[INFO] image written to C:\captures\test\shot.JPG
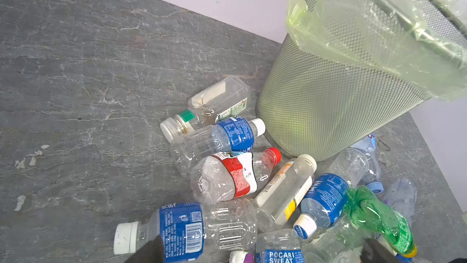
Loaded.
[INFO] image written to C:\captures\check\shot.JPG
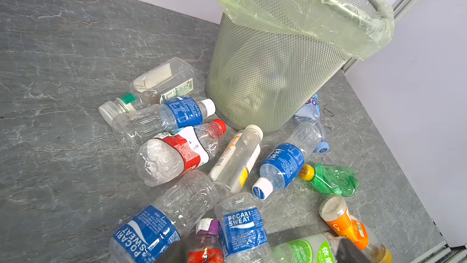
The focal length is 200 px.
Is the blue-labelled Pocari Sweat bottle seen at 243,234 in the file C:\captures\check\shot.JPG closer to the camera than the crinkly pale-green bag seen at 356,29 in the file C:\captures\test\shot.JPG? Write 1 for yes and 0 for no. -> 0
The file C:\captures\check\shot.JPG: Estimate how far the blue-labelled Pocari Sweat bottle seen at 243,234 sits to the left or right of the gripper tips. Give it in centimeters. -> 1.6cm to the left.
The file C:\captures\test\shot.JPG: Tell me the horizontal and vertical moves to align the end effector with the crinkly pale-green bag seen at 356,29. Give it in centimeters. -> 10.7cm to the right, then 8.5cm up.
